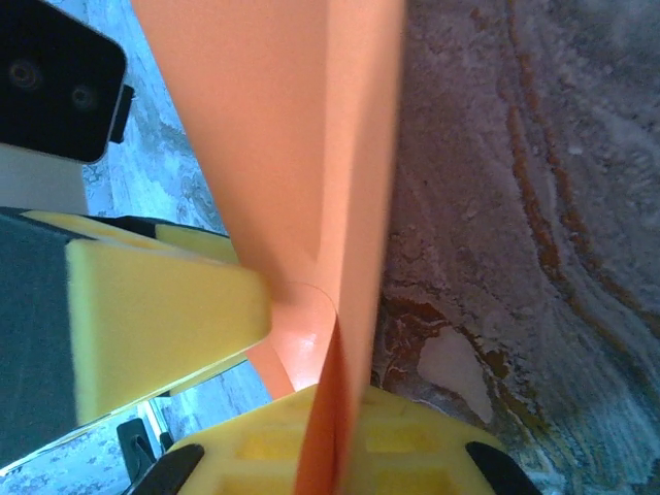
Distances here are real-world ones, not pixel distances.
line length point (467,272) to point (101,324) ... 0.073 metres.
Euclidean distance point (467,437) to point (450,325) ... 0.031 metres.
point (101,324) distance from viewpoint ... 0.075 metres.
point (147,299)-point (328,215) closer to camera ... Point (147,299).
